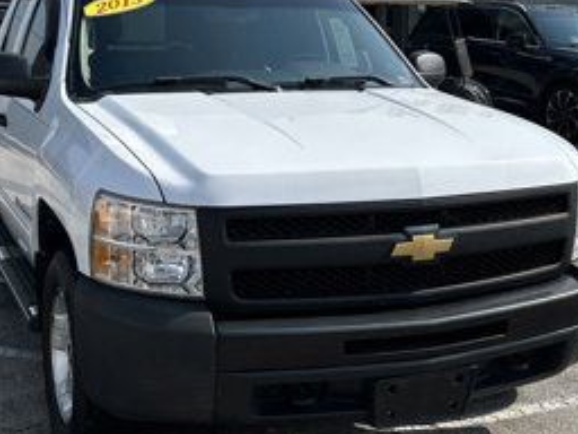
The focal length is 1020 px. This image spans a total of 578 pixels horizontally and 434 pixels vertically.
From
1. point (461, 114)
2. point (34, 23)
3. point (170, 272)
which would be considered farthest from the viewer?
point (34, 23)

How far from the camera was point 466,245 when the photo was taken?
3.56 metres

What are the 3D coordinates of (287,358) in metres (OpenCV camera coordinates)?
(0.00, 0.45, 3.32)

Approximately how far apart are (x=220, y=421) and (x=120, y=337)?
424 millimetres

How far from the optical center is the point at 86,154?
3.73 m

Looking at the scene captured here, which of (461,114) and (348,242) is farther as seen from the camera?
(461,114)

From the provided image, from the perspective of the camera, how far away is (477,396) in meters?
3.60

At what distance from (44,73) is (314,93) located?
1258 millimetres

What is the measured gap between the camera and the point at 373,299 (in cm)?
347

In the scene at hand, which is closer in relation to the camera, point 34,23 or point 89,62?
point 89,62

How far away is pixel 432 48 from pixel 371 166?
1181cm

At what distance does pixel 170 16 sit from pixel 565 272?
2208mm

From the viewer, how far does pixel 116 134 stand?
3.75 meters

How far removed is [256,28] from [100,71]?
850 millimetres

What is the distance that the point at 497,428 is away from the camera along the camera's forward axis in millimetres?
4396

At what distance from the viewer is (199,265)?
333 cm

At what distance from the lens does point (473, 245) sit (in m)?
3.58

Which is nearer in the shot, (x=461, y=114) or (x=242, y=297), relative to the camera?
(x=242, y=297)

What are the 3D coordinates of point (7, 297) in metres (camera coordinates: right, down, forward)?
(-1.71, 0.48, 6.34)

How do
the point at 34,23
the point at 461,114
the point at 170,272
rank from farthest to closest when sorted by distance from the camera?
the point at 34,23 → the point at 461,114 → the point at 170,272

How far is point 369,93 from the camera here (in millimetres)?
4643

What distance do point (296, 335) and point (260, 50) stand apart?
1.95m

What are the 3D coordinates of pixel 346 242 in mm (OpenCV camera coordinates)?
(191, 84, 3383)
